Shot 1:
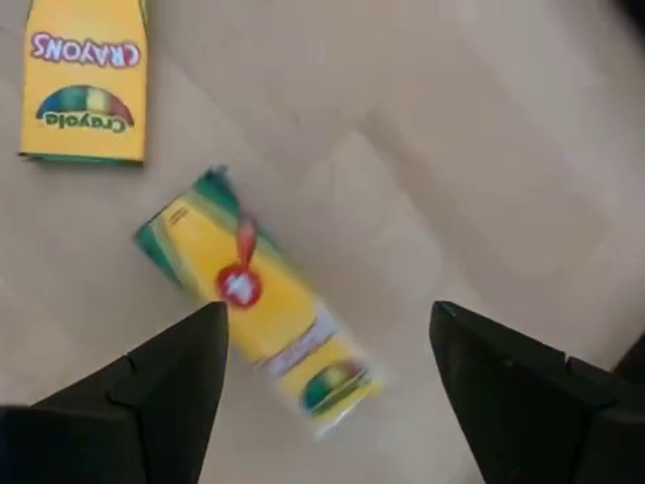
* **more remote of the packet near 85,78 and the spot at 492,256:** The spot at 492,256.
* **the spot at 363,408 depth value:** 6.7 inches.
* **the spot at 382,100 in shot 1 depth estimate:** 6.7 inches.
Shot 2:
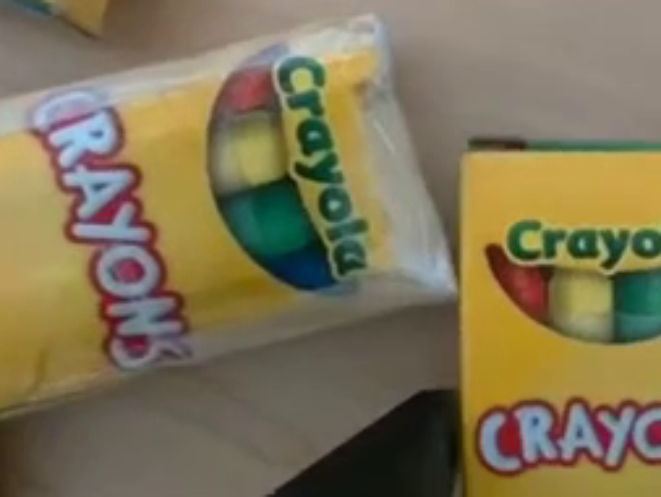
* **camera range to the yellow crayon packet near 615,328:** 3.5 inches.
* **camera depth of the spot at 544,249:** 3.5 inches.
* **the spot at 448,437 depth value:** 3.7 inches.
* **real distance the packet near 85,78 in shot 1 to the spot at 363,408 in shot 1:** 6.1 inches.
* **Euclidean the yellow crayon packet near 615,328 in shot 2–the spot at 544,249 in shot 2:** 0.5 inches.
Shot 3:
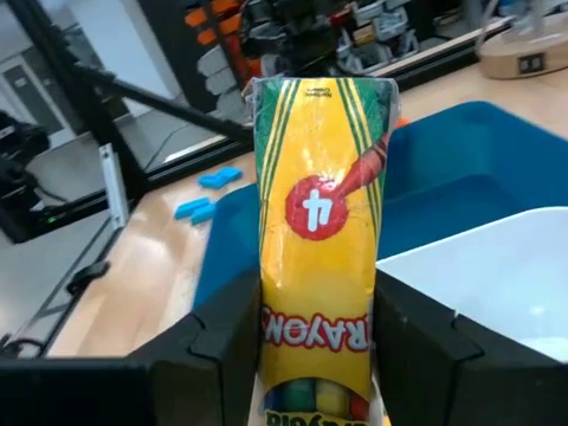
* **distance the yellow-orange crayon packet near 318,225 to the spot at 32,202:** 30.8 inches.
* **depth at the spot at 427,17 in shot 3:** 118.1 inches.
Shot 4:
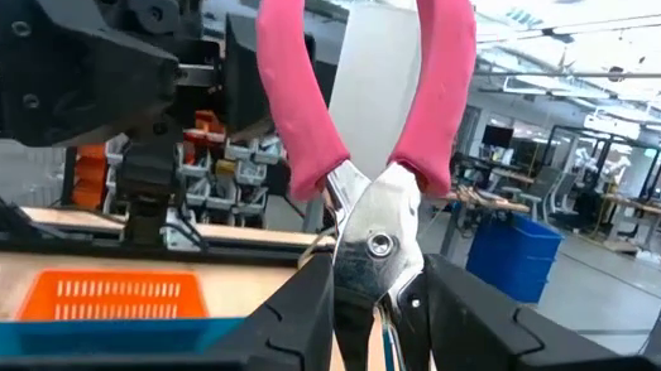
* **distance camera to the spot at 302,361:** 2.3 inches.
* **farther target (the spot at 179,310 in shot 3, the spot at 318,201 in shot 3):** The spot at 179,310 in shot 3.
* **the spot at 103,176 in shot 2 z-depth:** 3.7 inches.
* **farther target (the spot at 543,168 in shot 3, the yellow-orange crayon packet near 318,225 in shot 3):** The spot at 543,168 in shot 3.
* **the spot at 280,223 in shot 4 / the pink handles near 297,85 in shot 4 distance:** 125.5 inches.
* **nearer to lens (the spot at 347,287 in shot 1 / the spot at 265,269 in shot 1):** The spot at 265,269 in shot 1.
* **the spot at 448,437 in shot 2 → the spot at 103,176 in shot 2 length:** 1.8 inches.
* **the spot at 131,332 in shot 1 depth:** 5.8 inches.
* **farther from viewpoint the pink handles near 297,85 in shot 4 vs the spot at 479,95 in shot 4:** The spot at 479,95 in shot 4.
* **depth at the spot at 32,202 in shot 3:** 27.7 inches.
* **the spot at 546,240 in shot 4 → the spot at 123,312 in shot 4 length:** 129.2 inches.
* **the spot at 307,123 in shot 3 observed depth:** 3.5 inches.
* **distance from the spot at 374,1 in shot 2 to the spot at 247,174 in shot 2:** 1.0 inches.
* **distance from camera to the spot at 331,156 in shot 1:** 6.5 inches.
